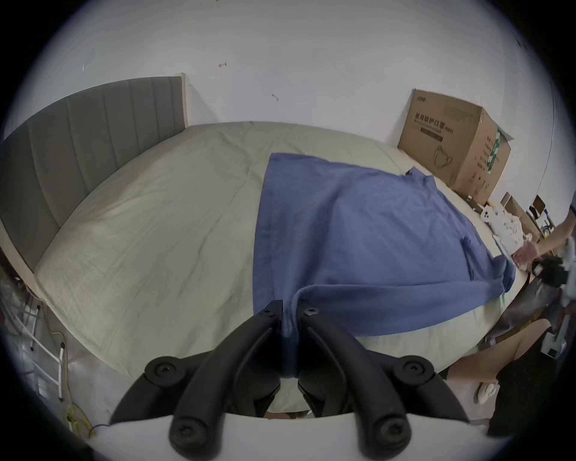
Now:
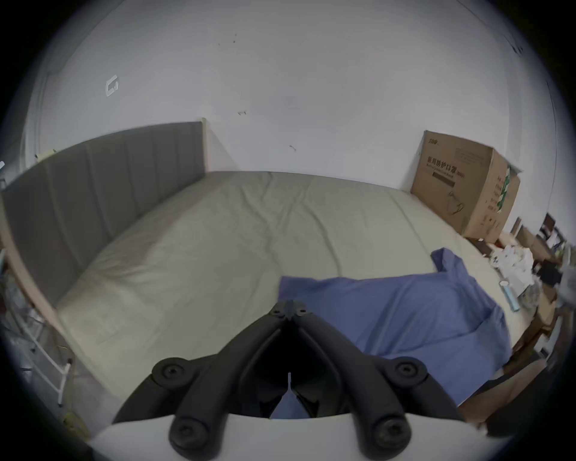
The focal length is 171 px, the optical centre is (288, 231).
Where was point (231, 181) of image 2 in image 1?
[211, 129]
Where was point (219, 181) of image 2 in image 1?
[199, 130]
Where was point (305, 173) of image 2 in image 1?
[288, 122]
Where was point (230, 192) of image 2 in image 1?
[210, 136]
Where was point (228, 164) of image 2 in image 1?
[208, 117]
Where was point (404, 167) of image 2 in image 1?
[390, 121]
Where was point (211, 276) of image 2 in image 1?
[186, 195]
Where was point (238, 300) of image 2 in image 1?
[212, 211]
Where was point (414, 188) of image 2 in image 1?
[401, 143]
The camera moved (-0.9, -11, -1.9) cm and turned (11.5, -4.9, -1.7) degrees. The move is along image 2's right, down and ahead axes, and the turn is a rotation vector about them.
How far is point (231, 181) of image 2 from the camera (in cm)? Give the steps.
Match in image 1: (211, 129)
Lens distortion: too large to triangulate
Depth by eye ≈ 86.7 cm
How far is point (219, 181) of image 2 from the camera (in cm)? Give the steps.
Match in image 1: (199, 130)
Lens distortion: too large to triangulate
Depth by eye ≈ 87.7 cm
